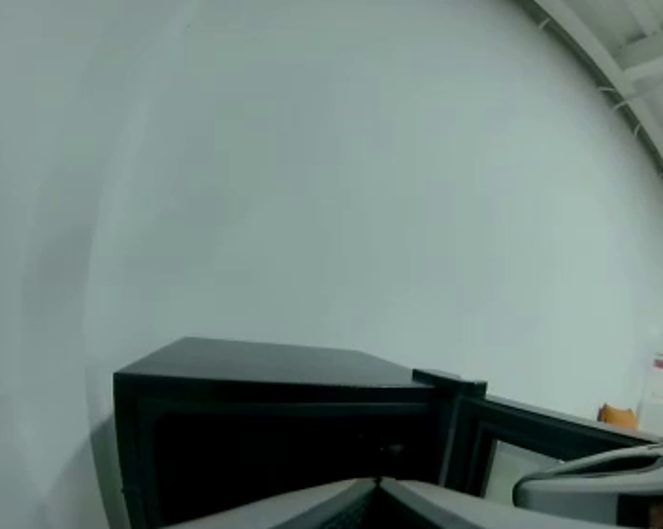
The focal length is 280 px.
What distance is the surface at 552,138 from the camera at (millimetres)? Number only. Answer: 983
How far from the camera would you say the surface at 547,281 is (millimetres)? Number only. Answer: 867
Would you say the surface at 132,349 sits under 300 millimeters away from the camera? Yes or no? Answer: No.
Give me the difference in range between the surface at 526,98 and the surface at 323,80, the first being farther. Measure in millimetres. Number only. Answer: 255
How far would I have to move to get from the surface at 547,281 to the surface at 132,349 in a straight line (millimetres)? Number only. Answer: 1239
How far is it from the surface at 217,379 over to the surface at 526,98 (millimetres)? Number only. Answer: 1369
How much extra distance from the camera does the surface at 554,401 have compared with the surface at 217,379 (millimetres)? Number only. Answer: 595
How much is the distance from the surface at 323,80 to the surface at 552,138 (millimetres)? Number only. Answer: 957
